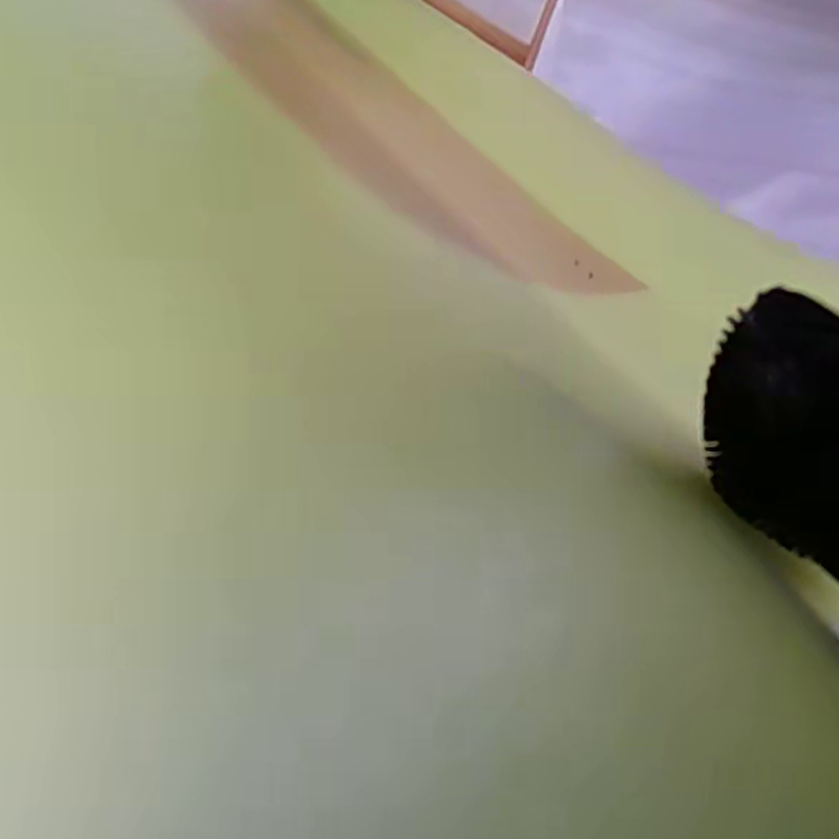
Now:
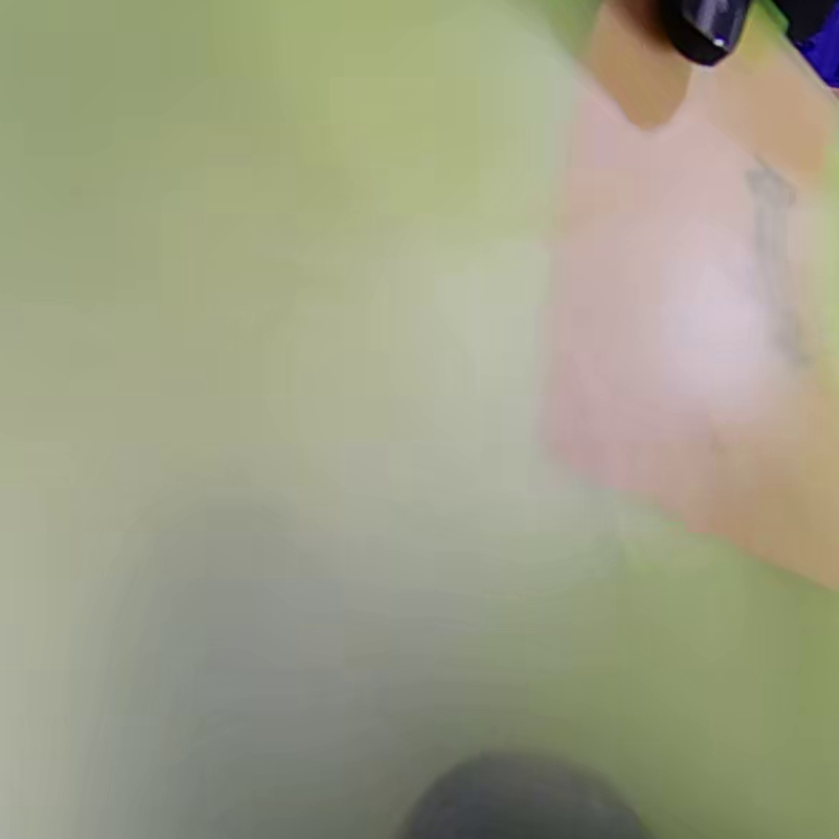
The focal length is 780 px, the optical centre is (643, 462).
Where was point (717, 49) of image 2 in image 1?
out of view
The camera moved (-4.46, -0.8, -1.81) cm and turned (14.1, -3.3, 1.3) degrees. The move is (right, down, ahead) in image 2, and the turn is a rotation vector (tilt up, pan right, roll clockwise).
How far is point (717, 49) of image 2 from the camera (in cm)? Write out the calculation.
Match in image 1: out of view, so can't triangulate
Depth ≈ 18.3 cm
